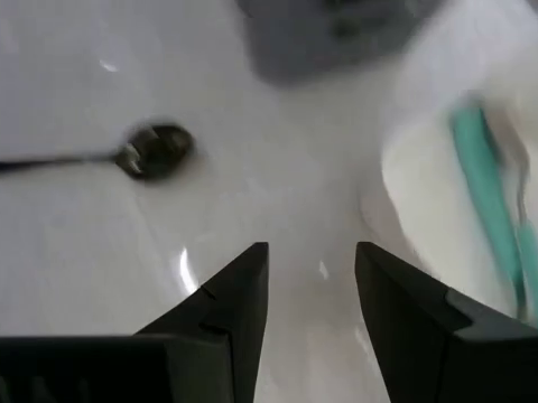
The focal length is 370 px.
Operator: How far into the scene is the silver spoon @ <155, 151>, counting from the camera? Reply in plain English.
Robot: Its depth is about 9.0 in.
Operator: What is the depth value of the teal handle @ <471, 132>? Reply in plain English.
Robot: The camera is 9.3 in from the teal handle @ <471, 132>.
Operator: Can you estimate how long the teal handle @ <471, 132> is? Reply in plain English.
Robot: Maybe 4.4 in.
